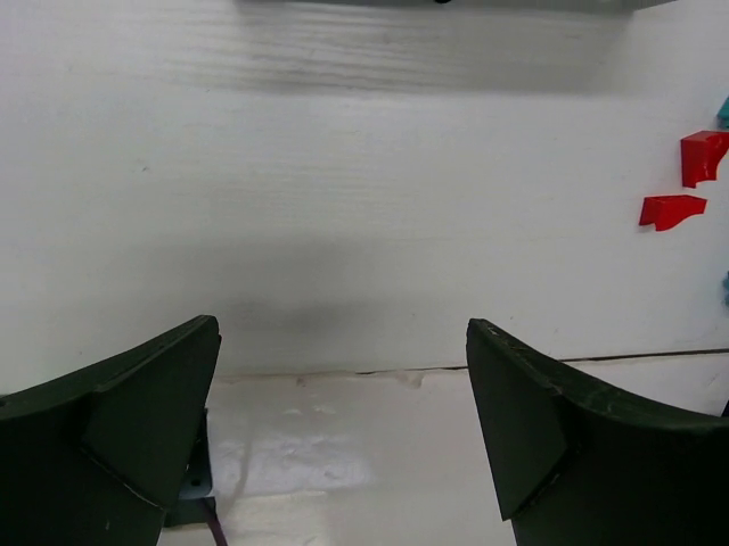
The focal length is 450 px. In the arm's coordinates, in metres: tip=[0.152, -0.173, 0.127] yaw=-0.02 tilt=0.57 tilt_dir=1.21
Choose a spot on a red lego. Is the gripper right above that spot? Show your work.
Red lego: at (664, 211)
Going straight down, the gripper lands at: (305, 235)
Offset right in the image: about 0.223 m
Offset up in the image: about 0.010 m
Image right, in the arm's axes = (cos(yaw), sin(yaw)) = (cos(-0.02), sin(-0.02)) = (1.000, -0.020)
Image up, in the arm's axes = (-sin(yaw), cos(yaw)) = (0.020, 1.000)
Move = offset right * image right + offset up * image up = 0.223 * (1.000, -0.020) + 0.010 * (0.020, 1.000) = (0.223, 0.006) m
New position = tip + move = (0.152, -0.173) + (0.223, 0.006) = (0.375, -0.167) m
Length of the move = sqrt(0.223^2 + 0.006^2) = 0.223 m
Lined up (within 0.02 m)? 0.223 >= 0.02, so no
